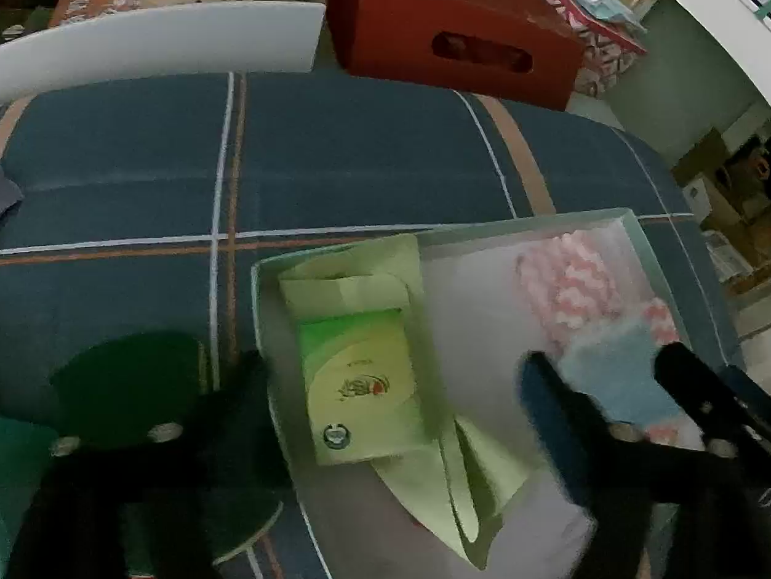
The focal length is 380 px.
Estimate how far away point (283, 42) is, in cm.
28.3
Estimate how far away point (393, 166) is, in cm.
25.2
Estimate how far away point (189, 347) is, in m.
0.139
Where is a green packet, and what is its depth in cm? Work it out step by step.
Location: (361, 390)
Edges: (306, 395), (414, 377)
Size in pixels = √((414 − 306)² + (395 − 377)²) = 109 px
Actual size ≈ 4.6 cm
Depth = focal length × actual size ÷ size in pixels = 380 × 4.6 ÷ 109 = 16.0 cm
